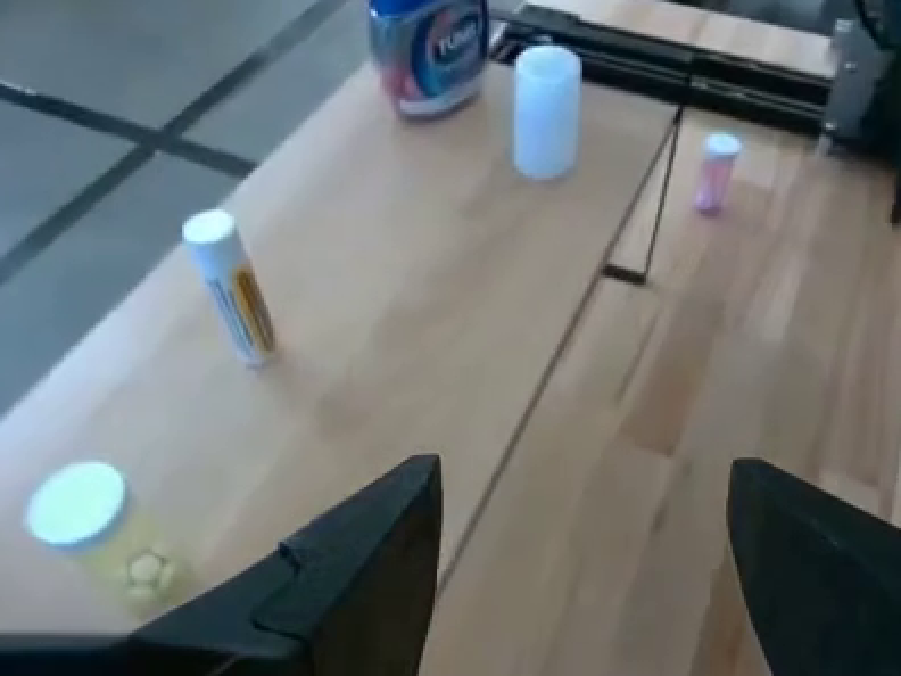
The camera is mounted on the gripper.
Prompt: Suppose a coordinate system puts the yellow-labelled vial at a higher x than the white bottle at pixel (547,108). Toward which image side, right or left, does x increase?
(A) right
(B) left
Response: B

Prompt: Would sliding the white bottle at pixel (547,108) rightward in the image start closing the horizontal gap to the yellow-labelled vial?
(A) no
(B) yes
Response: A

